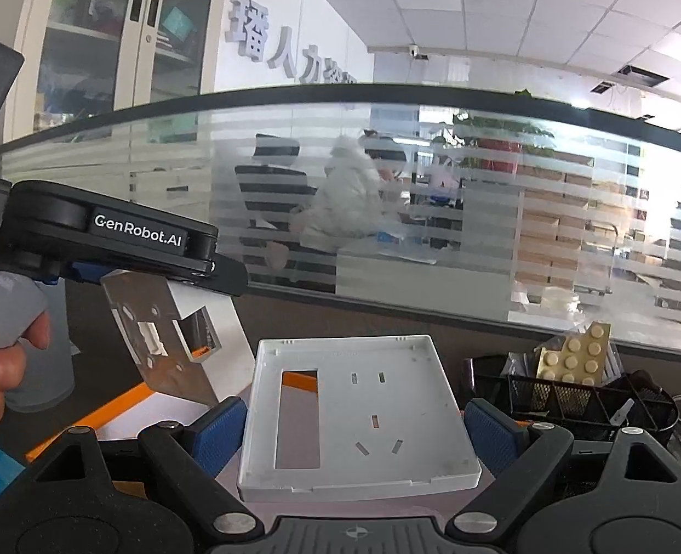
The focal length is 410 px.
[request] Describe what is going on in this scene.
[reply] A gripper is holding a white socket faceplate at a desk in an office, while a second device on the left holds another boxy part. A black mesh organizer with a studded beige brick sits on the right. Behind a striped glass partition there are office chairs, a person in a pale fluffy coat and stacked boxes.
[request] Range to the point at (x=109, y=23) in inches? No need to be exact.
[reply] 33
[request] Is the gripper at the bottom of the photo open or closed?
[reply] It is partly open, with its jaws on either side of a white plate.
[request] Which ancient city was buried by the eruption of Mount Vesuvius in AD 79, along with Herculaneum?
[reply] Pompeii was buried by that eruption along with Herculaneum.
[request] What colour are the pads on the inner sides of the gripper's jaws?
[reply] Dark blue.
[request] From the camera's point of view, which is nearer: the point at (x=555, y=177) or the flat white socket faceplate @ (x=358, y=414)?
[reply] flat white socket faceplate @ (x=358, y=414)
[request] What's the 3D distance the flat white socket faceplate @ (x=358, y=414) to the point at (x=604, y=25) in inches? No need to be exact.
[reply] 156
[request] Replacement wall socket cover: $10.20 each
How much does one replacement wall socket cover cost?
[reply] One replacement wall socket cover costs $10.20.
